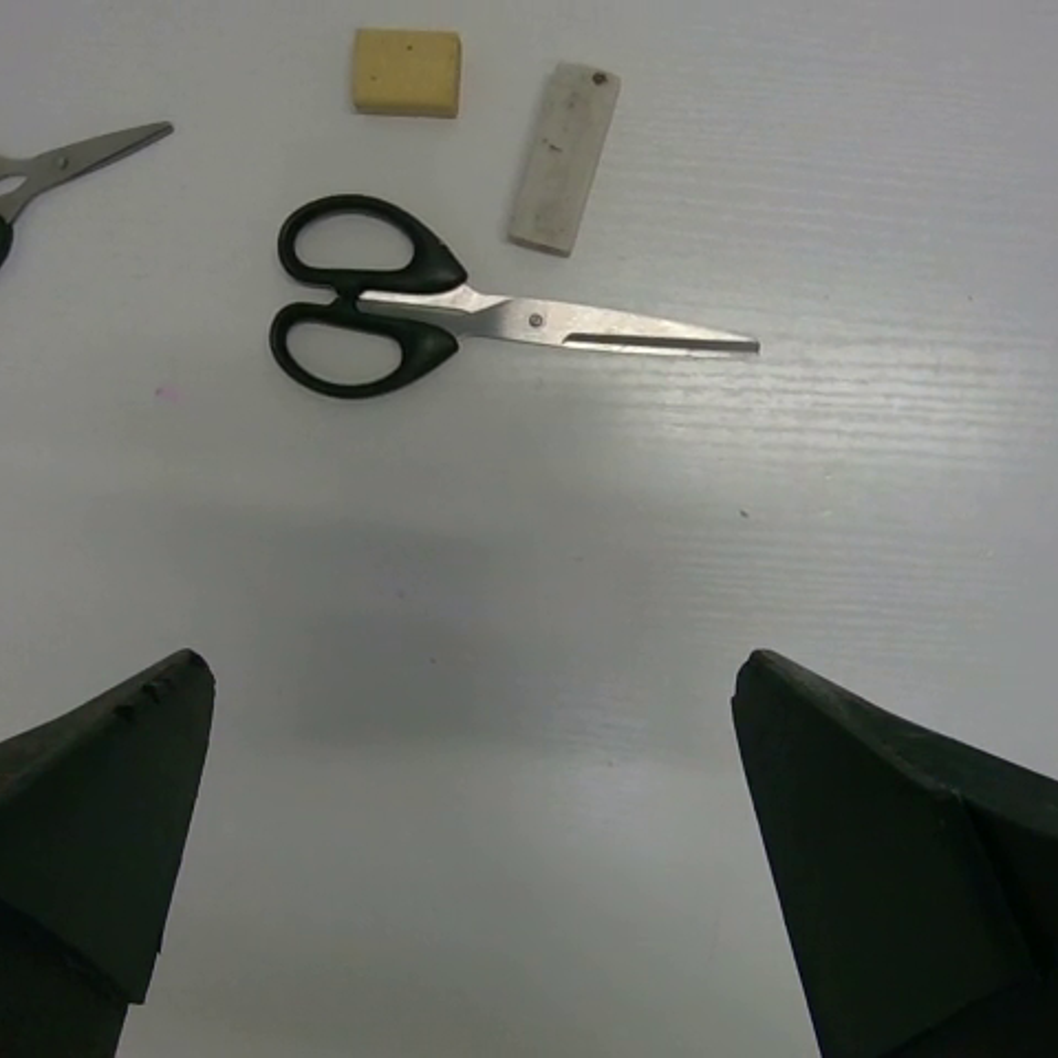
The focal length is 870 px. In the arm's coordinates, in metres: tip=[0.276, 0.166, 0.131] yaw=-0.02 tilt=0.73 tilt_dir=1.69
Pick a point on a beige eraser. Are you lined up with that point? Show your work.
Beige eraser: pixel (406, 67)
Where the gripper would land if lowered vertically: (528, 554)
Offset right in the picture: about -0.035 m
Offset up in the picture: about 0.152 m
Picture right, in the arm's axes = (cos(yaw), sin(yaw)) = (cos(-0.02), sin(-0.02)) = (1.000, -0.020)
Picture up, in the arm's axes = (-sin(yaw), cos(yaw)) = (0.020, 1.000)
Move = offset right * picture right + offset up * picture up = -0.035 * (1.000, -0.020) + 0.152 * (0.020, 1.000) = (-0.032, 0.153) m
Target = tip + move = (0.276, 0.166) + (-0.032, 0.153) = (0.244, 0.319) m
Distance to move = sqrt((-0.032)^2 + 0.153^2) = 0.156 m
Lined up (within 0.02 m)? 0.156 >= 0.02, so no
